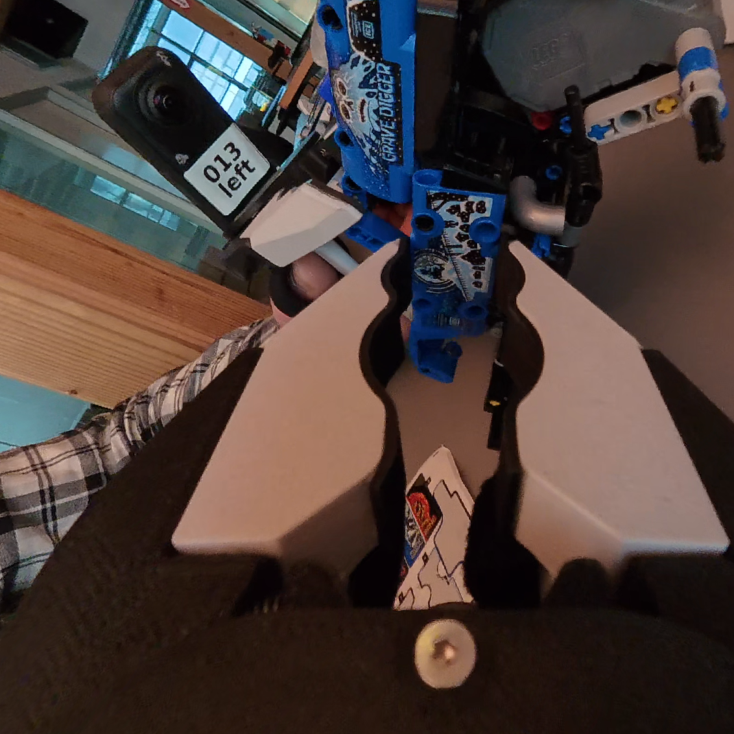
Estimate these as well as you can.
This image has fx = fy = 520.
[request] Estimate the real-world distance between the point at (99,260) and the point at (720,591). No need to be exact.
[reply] 86 centimetres
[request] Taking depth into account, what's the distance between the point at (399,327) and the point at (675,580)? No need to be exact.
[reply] 7 centimetres
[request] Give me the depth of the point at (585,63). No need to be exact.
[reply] 10 centimetres
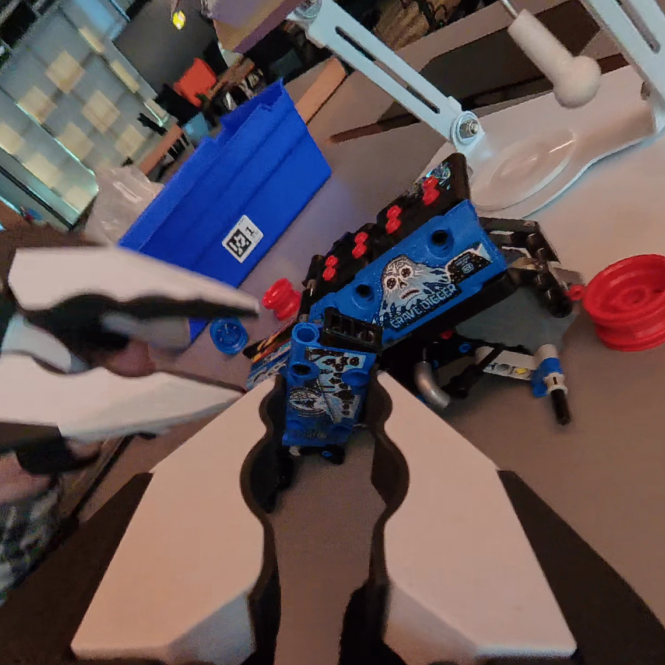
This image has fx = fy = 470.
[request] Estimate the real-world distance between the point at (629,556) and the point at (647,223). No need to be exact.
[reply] 15 centimetres
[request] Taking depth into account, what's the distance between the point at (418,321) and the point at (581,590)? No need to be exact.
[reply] 12 centimetres
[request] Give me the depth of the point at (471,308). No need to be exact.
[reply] 17 centimetres
